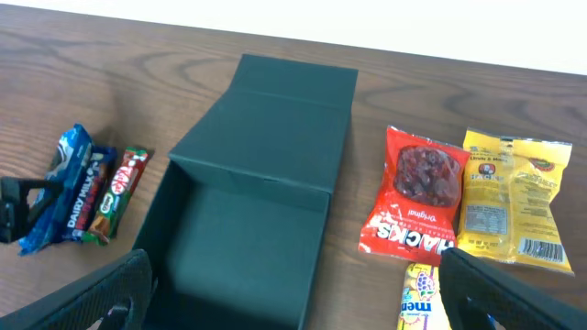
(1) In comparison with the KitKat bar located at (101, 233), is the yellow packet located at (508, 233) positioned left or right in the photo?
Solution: right
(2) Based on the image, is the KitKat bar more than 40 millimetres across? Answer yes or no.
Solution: no
